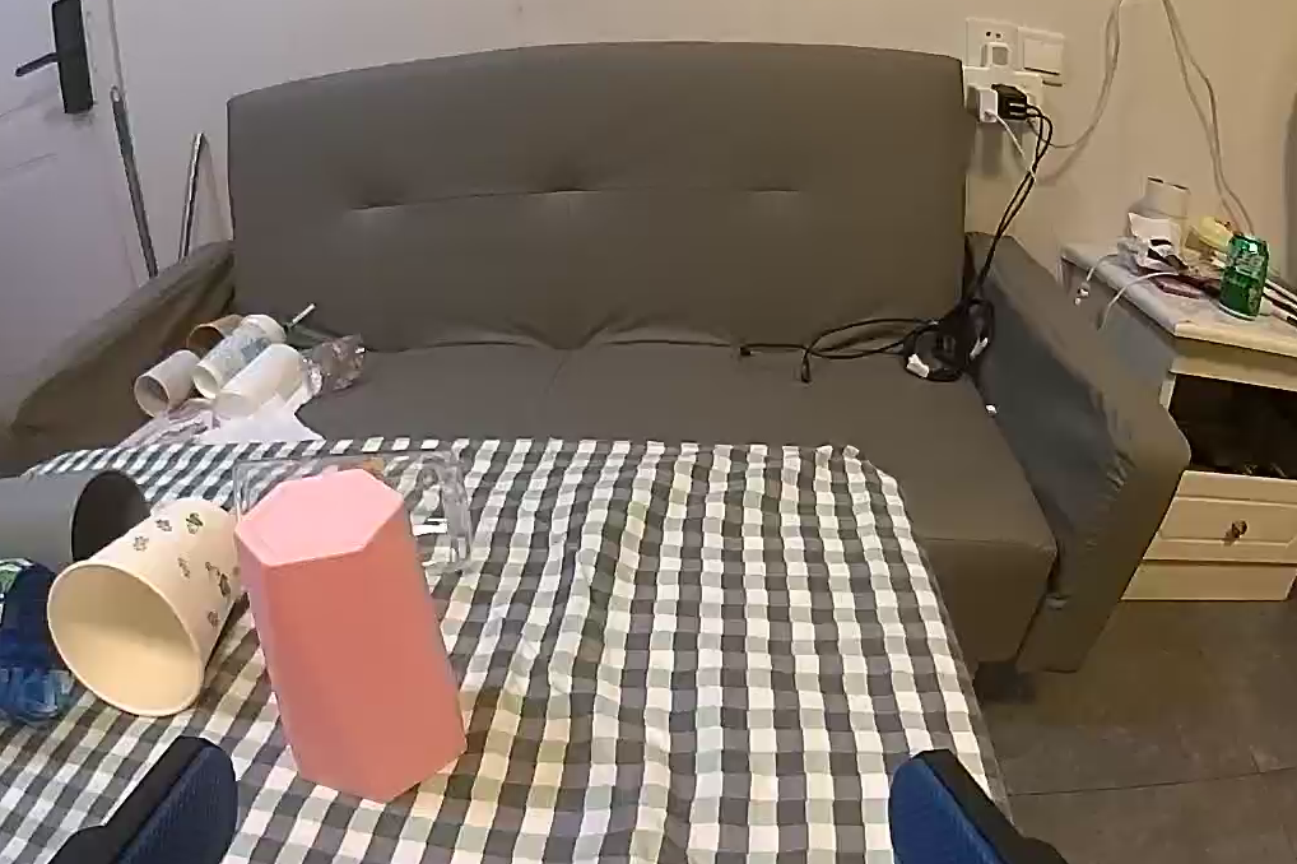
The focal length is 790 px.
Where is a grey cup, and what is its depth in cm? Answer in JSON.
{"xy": [38, 519], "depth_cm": 30.3}
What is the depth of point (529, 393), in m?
1.008
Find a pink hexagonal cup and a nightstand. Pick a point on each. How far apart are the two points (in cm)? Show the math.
Pink hexagonal cup: pixel (356, 632), depth ≈ 22.3 cm
Nightstand: pixel (1228, 428), depth ≈ 93.1 cm
Difference across the image ≈ 114.9 cm
Depth difference = 93.1 − 22.3 = 70.8 cm
Straight-line distance = √(difference across the image² + depth difference²) = √(114.9² + 70.8²) = 135.0 cm
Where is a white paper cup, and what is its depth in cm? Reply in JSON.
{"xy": [145, 602], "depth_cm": 28.6}
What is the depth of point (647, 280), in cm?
109.5
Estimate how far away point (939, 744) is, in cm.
25.0
